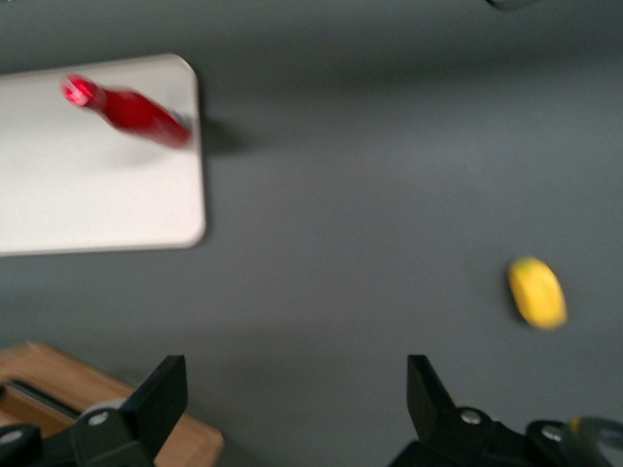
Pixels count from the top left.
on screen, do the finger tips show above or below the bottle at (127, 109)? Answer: below
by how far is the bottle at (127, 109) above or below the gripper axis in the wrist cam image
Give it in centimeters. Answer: 15.7 up
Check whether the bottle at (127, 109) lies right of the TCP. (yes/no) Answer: no
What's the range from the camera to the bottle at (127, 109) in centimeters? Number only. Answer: 41.2
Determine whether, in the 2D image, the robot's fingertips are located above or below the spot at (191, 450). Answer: above
